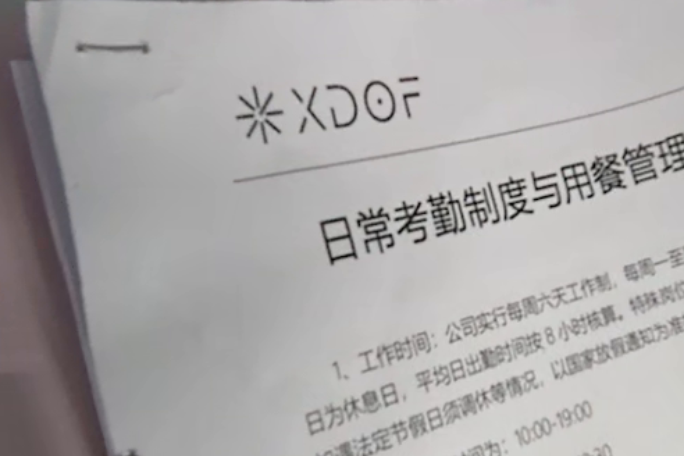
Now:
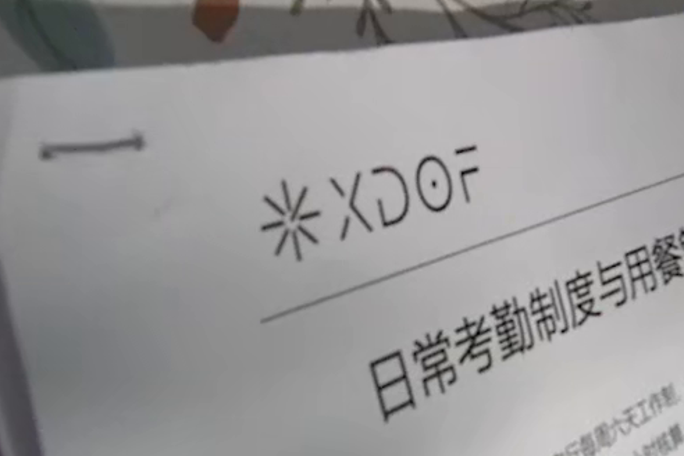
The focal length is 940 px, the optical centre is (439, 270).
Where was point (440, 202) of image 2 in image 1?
[384, 115]
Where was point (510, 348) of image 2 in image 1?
[444, 228]
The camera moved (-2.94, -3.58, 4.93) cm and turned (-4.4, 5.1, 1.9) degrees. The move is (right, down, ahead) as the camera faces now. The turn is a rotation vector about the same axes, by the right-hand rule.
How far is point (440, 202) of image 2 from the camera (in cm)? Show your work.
In image 1: (384, 115)
Lens distortion: small, but non-square pixels can throw off triangulation
Depth by eye ~ 14.2 cm
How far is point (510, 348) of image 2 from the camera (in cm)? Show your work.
In image 1: (444, 228)
Lens distortion: small
Without the rotation = (444, 228) rotated by (4.4, -5.1, -1.9) degrees = (357, 156)
Parallax in y = 156 - 348 = -192 px
Pixels from centre = 156 - 270 = -114 px
Depth = (focal length * move down - pixels from centre * move ahead) / parallax = (940 * (-3.58) - (-114) * 4.93) / (-192) = (-3365.2 - (-562.02)) / (-192) = -2803.18 / (-192) = 14.6 cm
